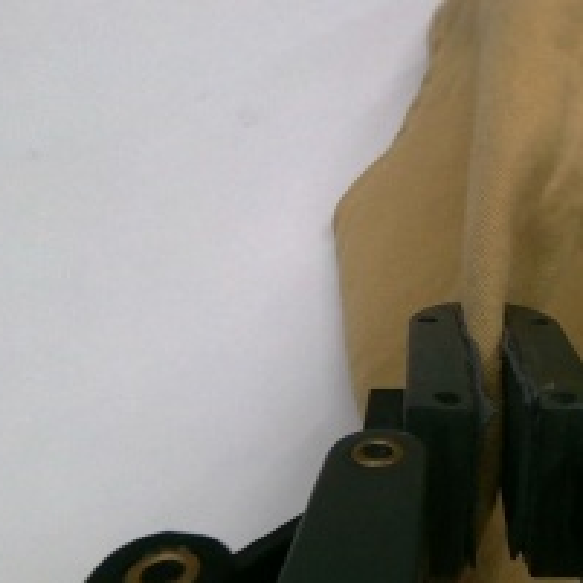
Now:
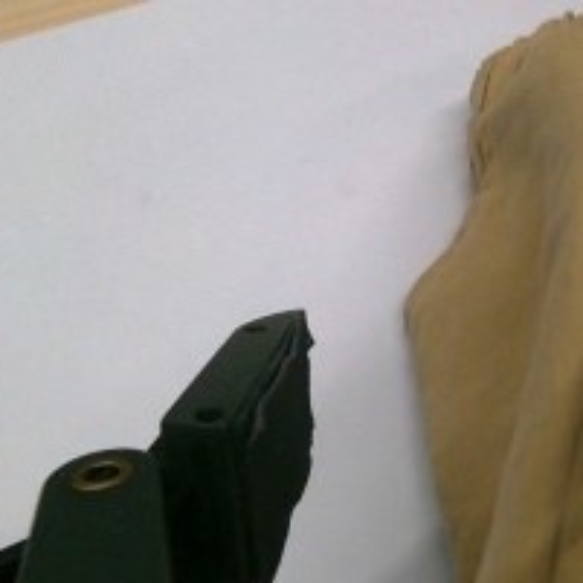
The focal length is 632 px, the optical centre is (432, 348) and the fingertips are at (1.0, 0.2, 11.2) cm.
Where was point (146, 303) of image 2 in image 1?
[36, 257]
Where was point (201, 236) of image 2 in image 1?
[95, 184]
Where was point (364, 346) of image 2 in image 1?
[284, 266]
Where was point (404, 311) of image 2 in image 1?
[335, 215]
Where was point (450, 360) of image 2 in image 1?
[378, 257]
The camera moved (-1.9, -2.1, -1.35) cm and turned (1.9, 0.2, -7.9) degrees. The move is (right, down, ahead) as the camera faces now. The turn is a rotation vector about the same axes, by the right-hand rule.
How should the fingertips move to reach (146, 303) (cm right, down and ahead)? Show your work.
Match in image 1: (36, 257)
Lens distortion: small
With the camera's turn undone = (36, 257) rotated by (-1.9, -0.2, 7.9) degrees = (50, 225)
Parallax in x = 50 − 146 = -96 px
Pixels from centre = 50 − 432 = -382 px
Depth = (focal length × move right − pixels from centre × move ahead) / parallax = (632 × (-1.9) − (-382) × (-1.35)) / (-96) = (-1200.8 − 515.7) / (-96) = -1716.5 / (-96) = 17.9 cm
Right of the camera = (x − centre x) × depth / focal length = (146 − 432) × 17.9 / 632 = -8.1 cm
Down from the camera = (y − centre y) × depth / focal length = (303 − 348) × 17.9 / 632 = -1.3 cm
From the fingertips = (right, down, depth) − fingertips = (-8.1, -1.3, 17.9) − (1.0, 0.2, 11.2) = (-9.1, -1.5, 6.7) cm
Between the fingers? no
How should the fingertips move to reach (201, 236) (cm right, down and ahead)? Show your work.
Match in image 1: (95, 184)
Lens distortion: small
With the camera's turn undone = (95, 184) rotated by (-1.9, -0.2, 7.9) degrees = (119, 161)
Parallax in x = 119 − 201 = -82 px
Pixels from centre = 119 − 432 = -313 px
Depth = (focal length × move right − pixels from centre × move ahead) / parallax = (632 × (-1.9) − (-313) × (-1.35)) / (-82) = (-1200.8 − 422.55) / (-82) = -1623.35 / (-82) = 19.8 cm
Right of the camera = (x − centre x) × depth / focal length = (201 − 432) × 19.8 / 632 = -7.2 cm
Down from the camera = (y − centre y) × depth / focal length = (236 − 348) × 19.8 / 632 = -3.5 cm
From the fingertips = (right, down, depth) − fingertips = (-7.2, -3.5, 19.8) − (1.0, 0.2, 11.2) = (-8.2, -3.7, 8.6) cm
Between the fingers? no
